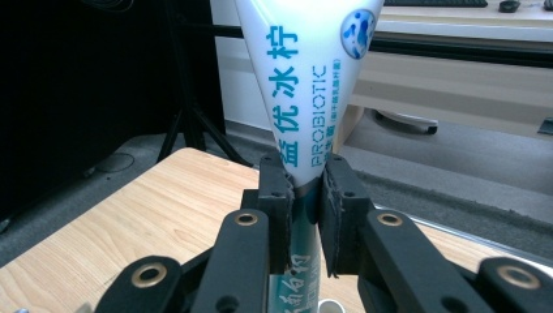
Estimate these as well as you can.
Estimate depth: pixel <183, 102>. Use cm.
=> 144.4 centimetres
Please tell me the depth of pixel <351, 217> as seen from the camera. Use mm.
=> 75 millimetres
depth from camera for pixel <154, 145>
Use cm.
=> 179.0 centimetres
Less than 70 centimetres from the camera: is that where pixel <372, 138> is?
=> nope
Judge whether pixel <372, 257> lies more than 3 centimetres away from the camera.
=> yep
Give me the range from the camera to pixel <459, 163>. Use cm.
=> 148.3 centimetres
